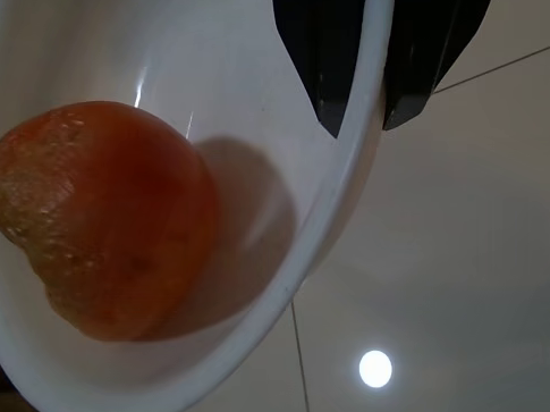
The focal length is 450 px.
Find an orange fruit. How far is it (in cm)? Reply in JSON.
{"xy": [96, 219], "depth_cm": 10.9}
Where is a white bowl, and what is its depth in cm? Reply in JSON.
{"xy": [96, 367], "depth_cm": 11.9}
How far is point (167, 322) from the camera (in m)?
0.127
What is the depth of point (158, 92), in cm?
16.4
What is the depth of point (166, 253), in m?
0.119
